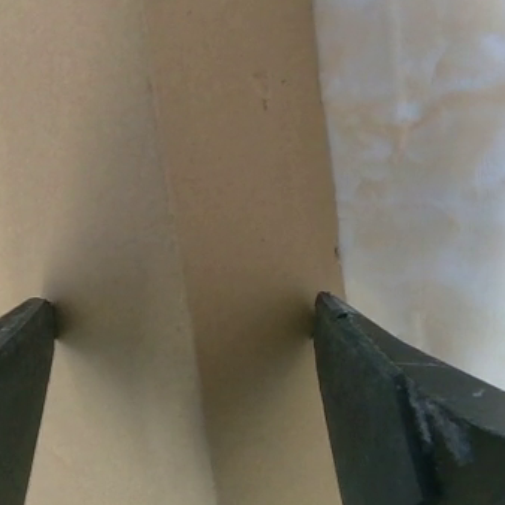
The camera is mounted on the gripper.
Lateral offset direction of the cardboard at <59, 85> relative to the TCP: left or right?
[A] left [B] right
A
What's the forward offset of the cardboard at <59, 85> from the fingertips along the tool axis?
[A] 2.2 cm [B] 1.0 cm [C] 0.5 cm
A
